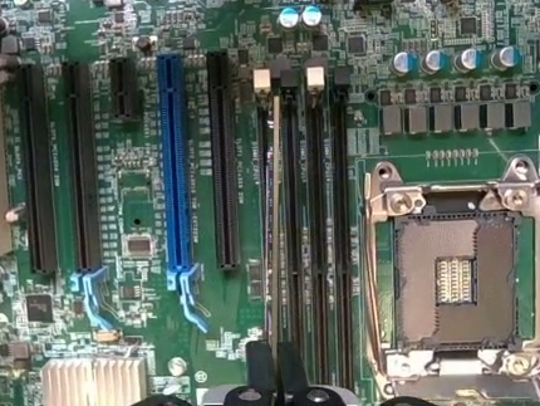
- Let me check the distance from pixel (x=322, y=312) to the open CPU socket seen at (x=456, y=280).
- Around 5.9 centimetres.
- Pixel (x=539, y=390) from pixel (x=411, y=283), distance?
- Around 6.5 centimetres.
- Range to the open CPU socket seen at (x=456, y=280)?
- Around 21.8 centimetres.
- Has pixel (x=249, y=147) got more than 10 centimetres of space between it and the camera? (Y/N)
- Y.
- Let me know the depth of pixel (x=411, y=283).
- Around 21.8 centimetres.
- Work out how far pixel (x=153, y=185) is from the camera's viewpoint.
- Around 21.4 centimetres.
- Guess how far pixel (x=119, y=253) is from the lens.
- Around 21.8 centimetres.
